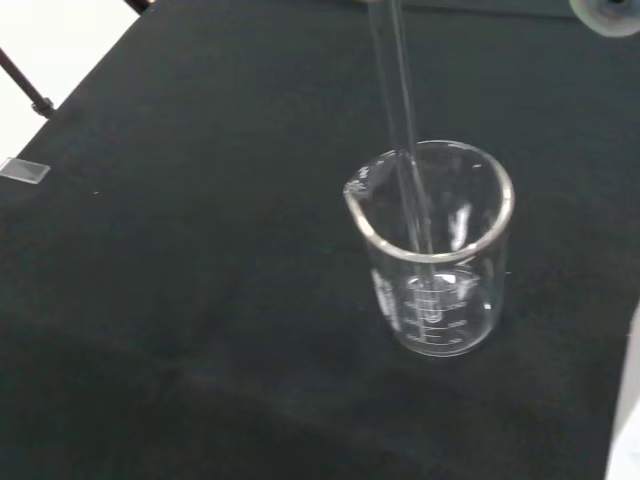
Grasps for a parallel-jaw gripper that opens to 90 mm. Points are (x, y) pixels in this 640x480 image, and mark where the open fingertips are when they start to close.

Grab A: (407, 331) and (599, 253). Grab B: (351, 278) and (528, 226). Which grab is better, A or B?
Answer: B

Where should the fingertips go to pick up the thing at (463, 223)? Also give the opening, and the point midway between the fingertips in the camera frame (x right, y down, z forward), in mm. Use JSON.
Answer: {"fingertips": [[333, 242], [529, 222]], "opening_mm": 90, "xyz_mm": [49, -4, 286]}

